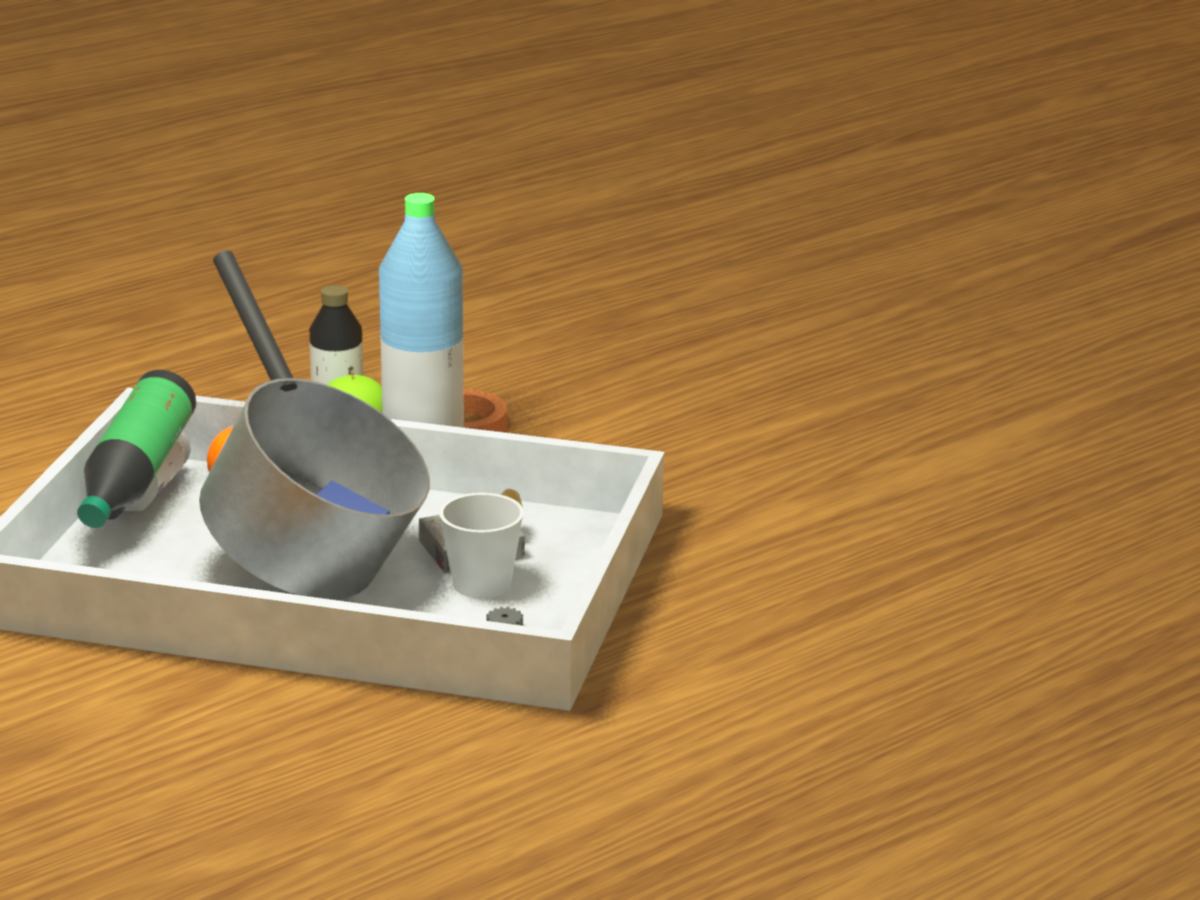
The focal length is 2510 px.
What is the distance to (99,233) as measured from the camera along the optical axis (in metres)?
3.358

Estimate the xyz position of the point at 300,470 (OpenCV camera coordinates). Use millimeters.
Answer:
(-308, 21, 2577)

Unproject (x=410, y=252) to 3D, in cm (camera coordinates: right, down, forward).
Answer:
(-19.7, -20.6, 261.1)

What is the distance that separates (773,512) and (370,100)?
4.802 feet

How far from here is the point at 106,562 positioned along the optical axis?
253.5 cm

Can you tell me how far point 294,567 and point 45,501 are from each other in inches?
11.84

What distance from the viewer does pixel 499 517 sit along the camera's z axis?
2.509m

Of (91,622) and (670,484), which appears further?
(670,484)

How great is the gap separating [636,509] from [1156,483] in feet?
2.029

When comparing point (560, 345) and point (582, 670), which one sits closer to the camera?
point (582, 670)

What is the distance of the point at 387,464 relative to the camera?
8.343ft

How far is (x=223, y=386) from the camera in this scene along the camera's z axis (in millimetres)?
2927

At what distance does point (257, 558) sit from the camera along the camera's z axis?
2410 millimetres

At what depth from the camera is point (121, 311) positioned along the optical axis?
312.1cm

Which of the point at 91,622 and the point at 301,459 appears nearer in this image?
the point at 91,622

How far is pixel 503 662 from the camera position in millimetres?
2298

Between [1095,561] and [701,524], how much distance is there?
1.341ft
